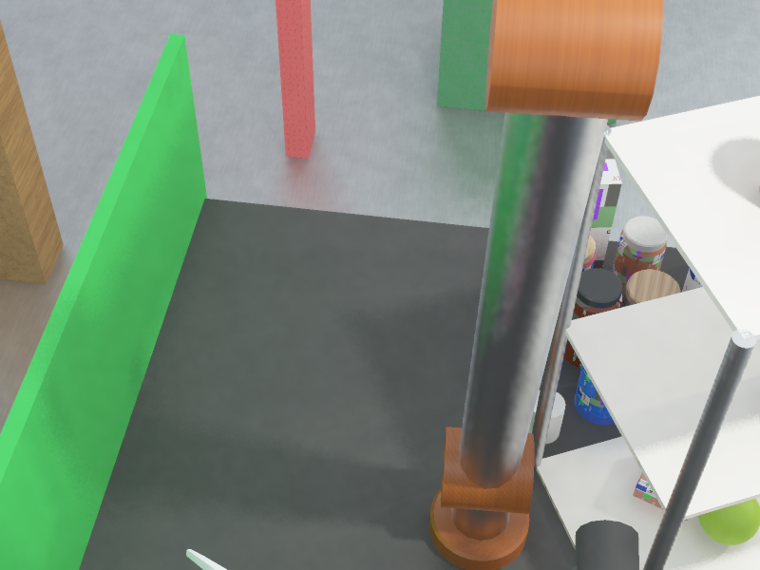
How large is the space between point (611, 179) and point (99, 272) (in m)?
0.687

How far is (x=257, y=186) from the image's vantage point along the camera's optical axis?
309.1 cm

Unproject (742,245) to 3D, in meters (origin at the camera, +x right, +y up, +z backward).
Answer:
(0.306, 0.033, -0.975)

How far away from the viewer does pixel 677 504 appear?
1080mm

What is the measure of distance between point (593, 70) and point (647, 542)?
2.834 ft

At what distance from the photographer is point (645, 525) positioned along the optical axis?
4.687 feet

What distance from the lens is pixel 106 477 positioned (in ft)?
4.790

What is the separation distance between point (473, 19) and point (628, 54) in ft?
8.051

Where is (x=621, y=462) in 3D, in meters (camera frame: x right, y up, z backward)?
(0.312, -0.228, -1.490)

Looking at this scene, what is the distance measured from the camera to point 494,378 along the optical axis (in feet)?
3.505

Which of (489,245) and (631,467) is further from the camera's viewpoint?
(631,467)

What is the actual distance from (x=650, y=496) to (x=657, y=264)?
14.21 inches

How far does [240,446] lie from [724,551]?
620 mm

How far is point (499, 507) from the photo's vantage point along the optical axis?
1305 mm

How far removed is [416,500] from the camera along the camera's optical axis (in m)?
1.457

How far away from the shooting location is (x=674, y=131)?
107.1 cm

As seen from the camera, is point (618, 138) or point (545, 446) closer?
point (618, 138)

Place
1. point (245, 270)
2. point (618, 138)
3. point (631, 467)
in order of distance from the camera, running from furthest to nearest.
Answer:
1. point (245, 270)
2. point (631, 467)
3. point (618, 138)

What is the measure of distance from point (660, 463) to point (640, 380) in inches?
4.07

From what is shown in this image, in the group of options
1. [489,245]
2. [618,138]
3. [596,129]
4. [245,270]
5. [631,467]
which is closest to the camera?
[596,129]

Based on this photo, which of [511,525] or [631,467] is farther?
[631,467]

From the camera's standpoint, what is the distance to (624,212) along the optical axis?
3043 mm

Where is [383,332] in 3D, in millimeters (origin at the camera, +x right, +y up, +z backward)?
(5, -67, -1638)
